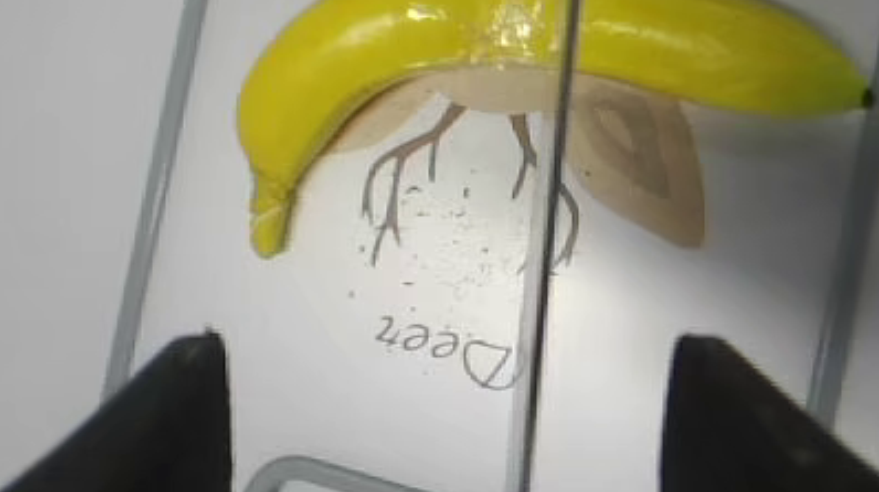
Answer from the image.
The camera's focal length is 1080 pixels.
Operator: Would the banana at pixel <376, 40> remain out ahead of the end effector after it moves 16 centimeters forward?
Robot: yes
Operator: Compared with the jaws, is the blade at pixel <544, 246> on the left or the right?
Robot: right
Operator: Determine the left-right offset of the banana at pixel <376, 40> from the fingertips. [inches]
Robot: 0.7 inches to the left
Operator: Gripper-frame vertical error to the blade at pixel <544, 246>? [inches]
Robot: 3.0 inches down
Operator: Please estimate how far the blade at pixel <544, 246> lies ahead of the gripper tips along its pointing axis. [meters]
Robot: 0.196 meters
